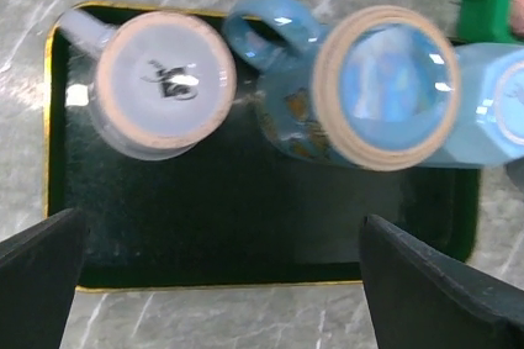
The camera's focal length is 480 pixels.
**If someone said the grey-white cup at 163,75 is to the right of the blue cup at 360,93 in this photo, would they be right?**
no

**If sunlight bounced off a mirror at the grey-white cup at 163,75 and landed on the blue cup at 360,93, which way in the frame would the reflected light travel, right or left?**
right

